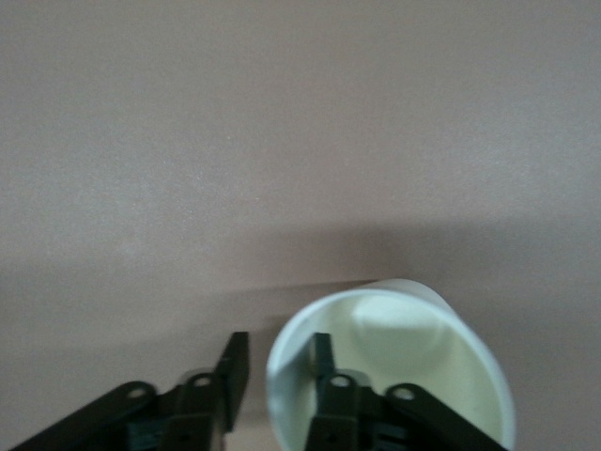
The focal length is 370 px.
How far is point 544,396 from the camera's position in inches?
8.04

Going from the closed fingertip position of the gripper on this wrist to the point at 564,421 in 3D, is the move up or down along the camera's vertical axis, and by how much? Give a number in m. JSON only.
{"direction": "down", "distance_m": 0.046}

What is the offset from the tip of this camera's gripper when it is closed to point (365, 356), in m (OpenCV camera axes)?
(0.042, 0.003, 0.021)

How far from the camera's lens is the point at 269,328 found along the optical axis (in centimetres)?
20.0

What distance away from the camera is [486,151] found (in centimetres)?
20.1

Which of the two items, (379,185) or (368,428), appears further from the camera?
(379,185)

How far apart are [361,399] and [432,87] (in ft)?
0.545

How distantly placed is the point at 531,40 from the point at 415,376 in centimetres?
19.3

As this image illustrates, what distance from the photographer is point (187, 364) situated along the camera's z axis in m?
0.199

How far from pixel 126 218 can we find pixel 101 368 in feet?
0.274

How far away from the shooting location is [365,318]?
0.616ft

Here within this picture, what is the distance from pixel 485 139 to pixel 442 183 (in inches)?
1.35

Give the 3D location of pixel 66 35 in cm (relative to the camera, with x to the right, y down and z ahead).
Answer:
(-12.8, -10.4, 19.4)

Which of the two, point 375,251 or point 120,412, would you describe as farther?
point 375,251

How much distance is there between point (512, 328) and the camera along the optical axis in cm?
20.3

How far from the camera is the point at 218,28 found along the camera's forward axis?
196mm

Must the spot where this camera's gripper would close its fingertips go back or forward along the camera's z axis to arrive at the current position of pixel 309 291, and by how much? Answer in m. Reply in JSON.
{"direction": "forward", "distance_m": 0.035}

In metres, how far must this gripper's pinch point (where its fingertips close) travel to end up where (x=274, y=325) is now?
0.037

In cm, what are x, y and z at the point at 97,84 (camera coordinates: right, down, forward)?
(-11.1, -7.9, 19.5)

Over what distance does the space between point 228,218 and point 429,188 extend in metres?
0.112

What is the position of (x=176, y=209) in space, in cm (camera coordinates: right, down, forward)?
(-6.9, -1.1, 19.7)

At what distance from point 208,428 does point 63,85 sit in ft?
0.643

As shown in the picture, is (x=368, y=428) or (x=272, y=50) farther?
(x=272, y=50)

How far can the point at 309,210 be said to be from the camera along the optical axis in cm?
19.9

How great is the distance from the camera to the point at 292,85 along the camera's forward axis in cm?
19.8
